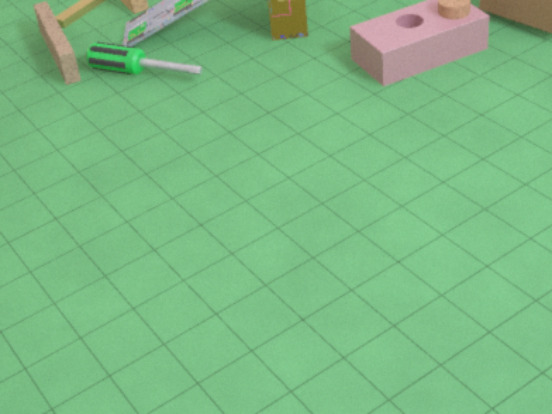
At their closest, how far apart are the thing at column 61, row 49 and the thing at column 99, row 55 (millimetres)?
12

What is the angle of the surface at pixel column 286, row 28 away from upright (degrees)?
0

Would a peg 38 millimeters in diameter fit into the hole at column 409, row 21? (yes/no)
No.

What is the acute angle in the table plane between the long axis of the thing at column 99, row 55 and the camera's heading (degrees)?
63

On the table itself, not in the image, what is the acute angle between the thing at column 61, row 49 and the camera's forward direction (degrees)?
20

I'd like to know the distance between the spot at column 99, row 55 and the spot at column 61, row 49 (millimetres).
36

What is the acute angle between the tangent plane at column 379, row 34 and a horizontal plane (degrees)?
0

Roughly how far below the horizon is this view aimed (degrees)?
40

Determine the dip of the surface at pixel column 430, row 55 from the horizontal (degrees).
90

